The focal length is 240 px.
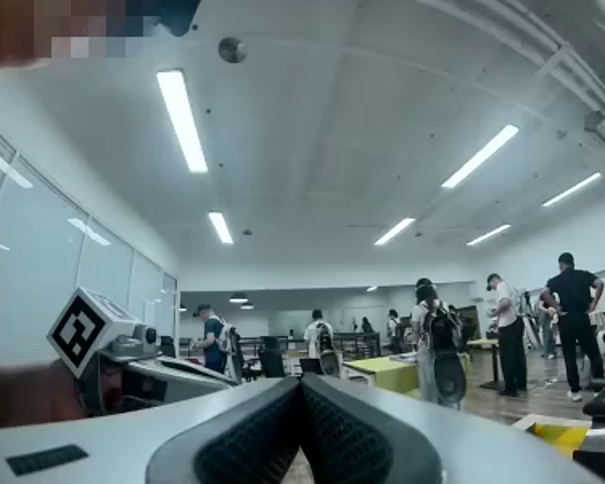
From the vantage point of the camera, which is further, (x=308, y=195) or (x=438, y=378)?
(x=308, y=195)

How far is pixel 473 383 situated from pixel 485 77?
173.49 inches

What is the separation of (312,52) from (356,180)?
238.0cm

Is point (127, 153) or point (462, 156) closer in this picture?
point (127, 153)

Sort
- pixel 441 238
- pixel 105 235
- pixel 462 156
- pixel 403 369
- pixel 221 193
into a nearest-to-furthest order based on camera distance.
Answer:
1. pixel 403 369
2. pixel 105 235
3. pixel 462 156
4. pixel 221 193
5. pixel 441 238

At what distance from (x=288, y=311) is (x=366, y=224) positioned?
9.105 feet

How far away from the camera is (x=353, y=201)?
4.85 meters

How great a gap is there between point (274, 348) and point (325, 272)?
3.50 meters

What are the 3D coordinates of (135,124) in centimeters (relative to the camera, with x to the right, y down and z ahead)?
(-214.0, -155.1, 264.3)

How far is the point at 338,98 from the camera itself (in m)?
2.78

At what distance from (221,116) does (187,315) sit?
4.62 meters

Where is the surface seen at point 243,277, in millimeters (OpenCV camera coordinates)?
(-1354, 810, 5460)

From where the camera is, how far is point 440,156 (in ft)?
11.72

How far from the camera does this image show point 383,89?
2.61 meters

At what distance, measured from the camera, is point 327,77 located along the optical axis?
251.5cm

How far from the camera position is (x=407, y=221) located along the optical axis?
3.98 metres

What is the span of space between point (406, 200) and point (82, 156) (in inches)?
207.24

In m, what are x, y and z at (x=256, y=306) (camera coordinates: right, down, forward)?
(-1.112, 1.555, 5.689)

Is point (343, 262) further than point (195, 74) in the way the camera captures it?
Yes

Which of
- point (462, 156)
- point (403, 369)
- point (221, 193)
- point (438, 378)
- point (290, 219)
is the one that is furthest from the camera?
point (290, 219)

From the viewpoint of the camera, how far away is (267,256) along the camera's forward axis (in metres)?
5.68

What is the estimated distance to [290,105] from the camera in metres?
2.85

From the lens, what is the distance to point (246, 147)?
3.44 metres
